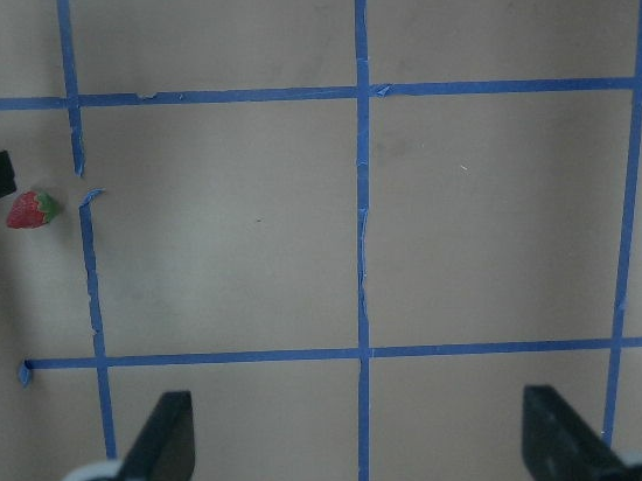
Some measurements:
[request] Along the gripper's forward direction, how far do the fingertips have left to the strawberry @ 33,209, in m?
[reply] Approx. 0.286 m
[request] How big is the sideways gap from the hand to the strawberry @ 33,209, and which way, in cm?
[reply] 24.5 cm to the left
